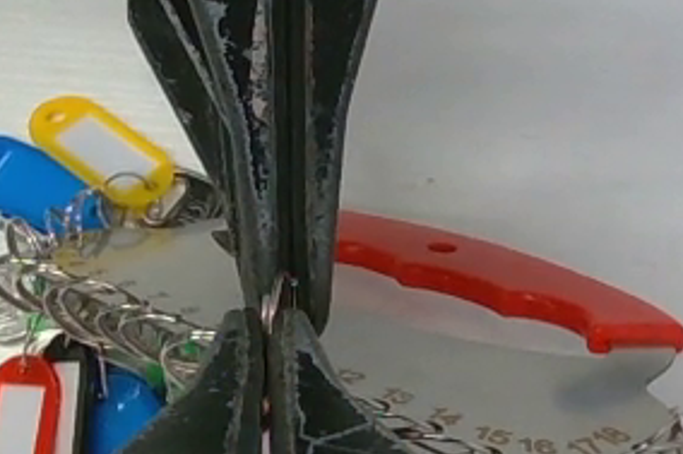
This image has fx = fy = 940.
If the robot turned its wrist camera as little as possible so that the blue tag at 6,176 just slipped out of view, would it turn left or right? right
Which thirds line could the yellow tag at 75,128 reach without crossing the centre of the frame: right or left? left
